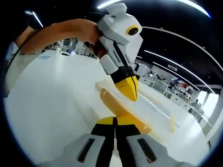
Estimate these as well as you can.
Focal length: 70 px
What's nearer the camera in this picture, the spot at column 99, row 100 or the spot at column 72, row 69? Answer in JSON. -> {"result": "spot at column 99, row 100"}
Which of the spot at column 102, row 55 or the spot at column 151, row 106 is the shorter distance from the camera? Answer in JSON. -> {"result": "spot at column 102, row 55"}
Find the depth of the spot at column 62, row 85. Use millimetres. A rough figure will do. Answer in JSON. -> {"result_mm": 224}
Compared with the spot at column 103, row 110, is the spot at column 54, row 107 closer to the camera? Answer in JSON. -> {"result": true}
